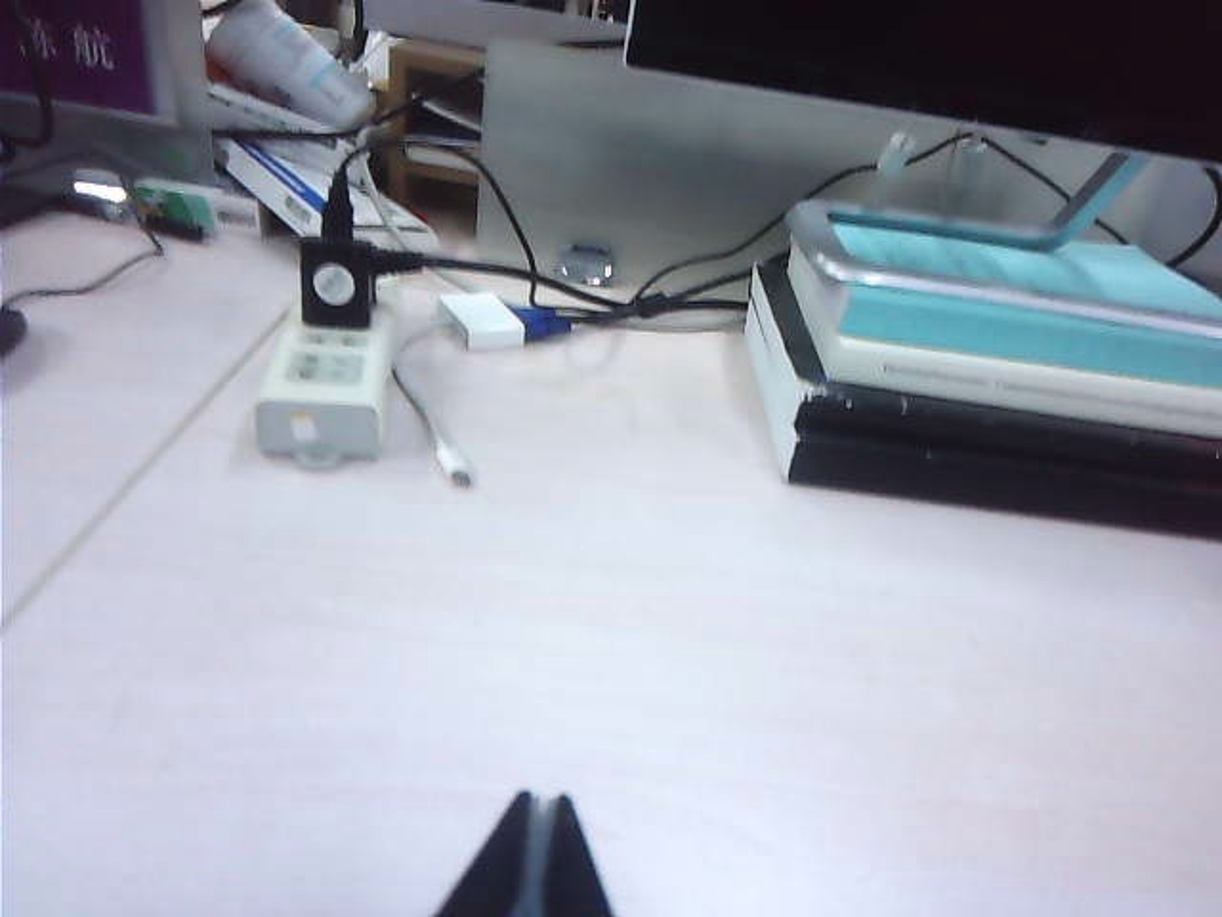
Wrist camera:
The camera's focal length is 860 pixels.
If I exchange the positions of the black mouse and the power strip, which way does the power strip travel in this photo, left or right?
left

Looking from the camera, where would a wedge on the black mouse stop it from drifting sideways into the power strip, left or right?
right

